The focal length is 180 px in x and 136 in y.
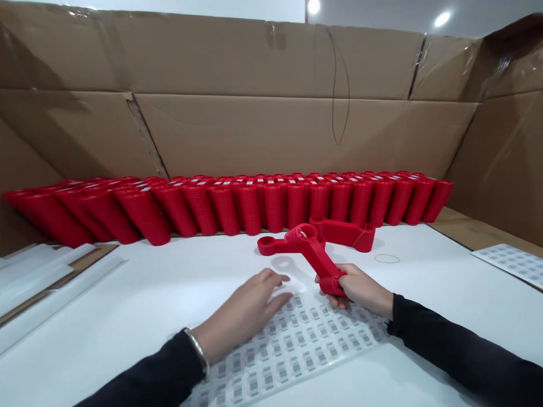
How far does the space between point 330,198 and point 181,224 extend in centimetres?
40.0

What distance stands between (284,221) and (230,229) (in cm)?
14.9

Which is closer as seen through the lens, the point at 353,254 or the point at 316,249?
the point at 316,249

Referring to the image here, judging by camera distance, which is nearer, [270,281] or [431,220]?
[270,281]

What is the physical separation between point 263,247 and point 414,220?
0.46 metres

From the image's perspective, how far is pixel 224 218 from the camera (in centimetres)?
50.5

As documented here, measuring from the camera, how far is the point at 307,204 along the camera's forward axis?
0.48 meters

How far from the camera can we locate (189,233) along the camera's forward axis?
536 mm

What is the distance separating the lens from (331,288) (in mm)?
256

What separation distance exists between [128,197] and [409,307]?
55.9 cm

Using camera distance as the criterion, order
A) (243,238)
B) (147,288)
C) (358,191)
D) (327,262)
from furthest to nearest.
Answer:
(243,238) → (358,191) → (147,288) → (327,262)

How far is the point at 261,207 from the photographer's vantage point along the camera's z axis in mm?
495

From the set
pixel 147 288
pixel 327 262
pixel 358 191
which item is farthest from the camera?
pixel 358 191

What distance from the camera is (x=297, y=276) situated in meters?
0.35

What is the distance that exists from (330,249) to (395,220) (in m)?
0.26

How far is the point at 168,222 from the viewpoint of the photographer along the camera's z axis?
536 millimetres

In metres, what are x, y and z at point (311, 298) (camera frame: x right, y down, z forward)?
(0.067, 0.209, 0.296)

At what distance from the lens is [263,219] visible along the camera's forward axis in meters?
0.51

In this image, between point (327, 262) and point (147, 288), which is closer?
point (327, 262)

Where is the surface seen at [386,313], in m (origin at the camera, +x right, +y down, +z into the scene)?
(0.143, 0.182, 0.209)

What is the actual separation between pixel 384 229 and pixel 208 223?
1.620 feet

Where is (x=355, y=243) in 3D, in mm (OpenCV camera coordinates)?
(195, 125, 398)

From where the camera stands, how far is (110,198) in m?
0.49
